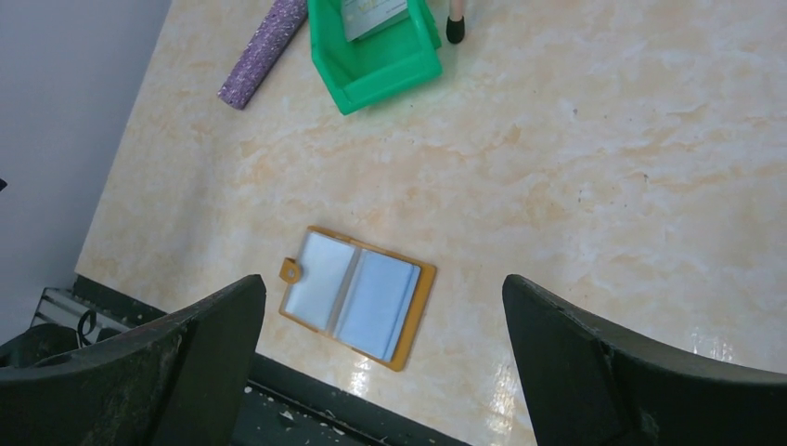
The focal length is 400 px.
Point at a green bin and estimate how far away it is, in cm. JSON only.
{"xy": [408, 44], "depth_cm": 45.9}
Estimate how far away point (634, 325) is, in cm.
30.2
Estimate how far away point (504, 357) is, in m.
0.338
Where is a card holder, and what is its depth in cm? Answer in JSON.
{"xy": [356, 295], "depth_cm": 40.2}
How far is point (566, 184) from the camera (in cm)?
34.9
